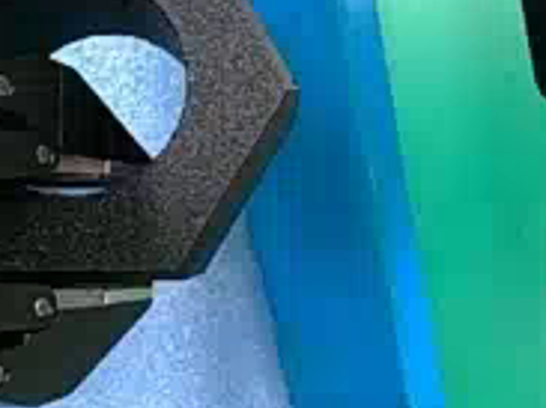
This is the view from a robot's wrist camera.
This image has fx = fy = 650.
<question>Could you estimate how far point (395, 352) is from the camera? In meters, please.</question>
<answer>about 0.258 meters</answer>
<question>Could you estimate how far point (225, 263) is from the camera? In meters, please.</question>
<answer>about 0.320 meters</answer>
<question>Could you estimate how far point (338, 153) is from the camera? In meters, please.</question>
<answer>about 0.257 meters</answer>
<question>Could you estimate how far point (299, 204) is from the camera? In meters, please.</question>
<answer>about 0.288 meters</answer>
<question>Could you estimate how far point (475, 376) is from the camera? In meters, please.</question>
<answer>about 0.415 meters</answer>
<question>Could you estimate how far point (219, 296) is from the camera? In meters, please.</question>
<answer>about 0.319 meters</answer>
